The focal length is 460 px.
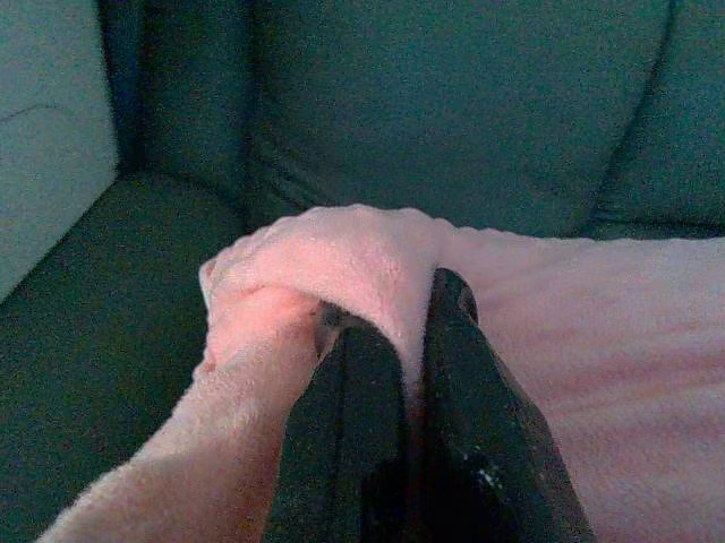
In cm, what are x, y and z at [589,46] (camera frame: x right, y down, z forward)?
(27.8, -27.7, 55.8)

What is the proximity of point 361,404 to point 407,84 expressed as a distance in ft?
1.723

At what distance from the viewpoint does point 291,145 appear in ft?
1.832

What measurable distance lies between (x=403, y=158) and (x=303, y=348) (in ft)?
1.620

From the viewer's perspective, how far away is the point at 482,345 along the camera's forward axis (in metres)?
0.070

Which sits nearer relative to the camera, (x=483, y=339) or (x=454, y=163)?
(x=483, y=339)

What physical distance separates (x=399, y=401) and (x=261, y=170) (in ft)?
1.806

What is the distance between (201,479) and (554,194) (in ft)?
2.131

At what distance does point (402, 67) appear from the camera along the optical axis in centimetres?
52.3

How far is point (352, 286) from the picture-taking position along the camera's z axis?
0.085 metres

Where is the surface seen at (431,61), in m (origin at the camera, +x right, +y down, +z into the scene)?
(0.076, -0.241, 0.523)

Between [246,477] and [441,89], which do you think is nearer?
[246,477]

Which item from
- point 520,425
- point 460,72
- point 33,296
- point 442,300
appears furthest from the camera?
point 460,72

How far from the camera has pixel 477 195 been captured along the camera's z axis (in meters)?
0.592

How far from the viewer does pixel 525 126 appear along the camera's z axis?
22.34 inches

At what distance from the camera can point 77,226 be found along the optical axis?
20.32 inches

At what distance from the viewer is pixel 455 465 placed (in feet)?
0.188

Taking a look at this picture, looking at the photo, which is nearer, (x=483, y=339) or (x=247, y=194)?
(x=483, y=339)

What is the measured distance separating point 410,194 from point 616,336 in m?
0.478

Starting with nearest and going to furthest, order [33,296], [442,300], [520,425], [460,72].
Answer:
[520,425]
[442,300]
[33,296]
[460,72]

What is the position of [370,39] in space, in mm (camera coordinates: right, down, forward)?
(7, -263, 514)

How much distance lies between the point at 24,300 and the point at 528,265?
17.99 inches

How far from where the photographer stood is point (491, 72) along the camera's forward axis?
536mm
